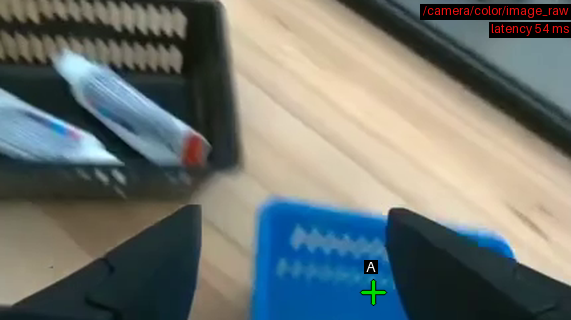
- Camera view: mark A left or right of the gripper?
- right
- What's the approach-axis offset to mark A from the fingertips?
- ~7.8 cm
